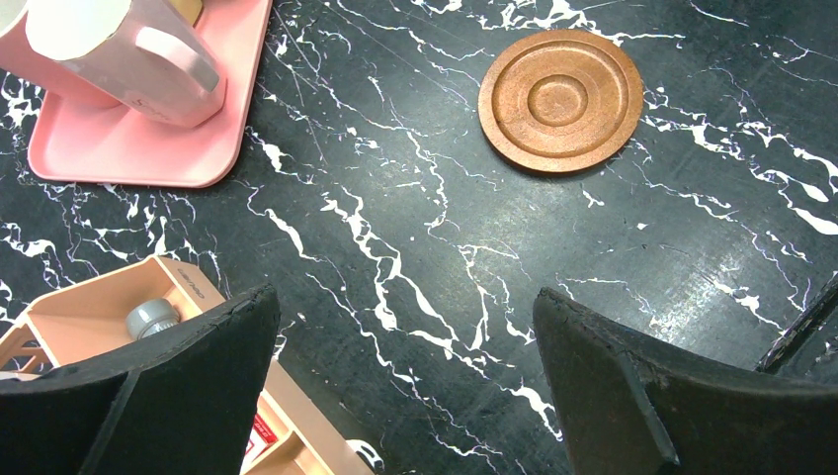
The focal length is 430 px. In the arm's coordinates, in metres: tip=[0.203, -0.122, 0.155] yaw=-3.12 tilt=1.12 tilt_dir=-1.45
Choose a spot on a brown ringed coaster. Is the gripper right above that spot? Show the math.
Brown ringed coaster: at (559, 99)
Spot straight below the gripper: (449, 317)
Gap right in the picture ≈ 0.081 m
Gap up in the picture ≈ 0.149 m
Picture right, in the arm's axes = (cos(yaw), sin(yaw)) = (cos(-3.12), sin(-3.12)) = (-1.000, -0.022)
Picture up, in the arm's axes = (-sin(yaw), cos(yaw)) = (0.022, -1.000)
Move = gap right × picture right + gap up × picture up = 0.081 × (-1.000, -0.022) + 0.149 × (0.022, -1.000) = (-0.078, -0.151) m
Target = tip + move = (0.203, -0.122) + (-0.078, -0.151) = (0.125, -0.273) m
Length of the move = √((-0.078)² + (-0.151)²) = 0.170 m
Lined up (within 0.02 m)? 0.170 ≥ 0.02, so no
